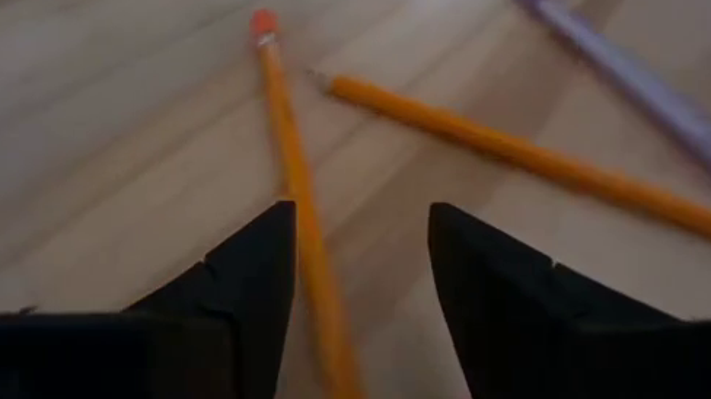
- Estimate the left/right move needed to align the gripper with the pink-purple pencil near 643,85.
- right by 10.6cm
- From fingertips to the orange pencil near 295,187, what's the distance?
- about 3.7cm
- Vertically, in the tool's frame, how far is it from the tool tip's line to the pink-purple pencil near 643,85?
- up by 1.8cm
- Determine if the end effector, advanced 3.9cm along its pointing direction, would still be short of the pink-purple pencil near 643,85. Reply YES or NO.
- YES
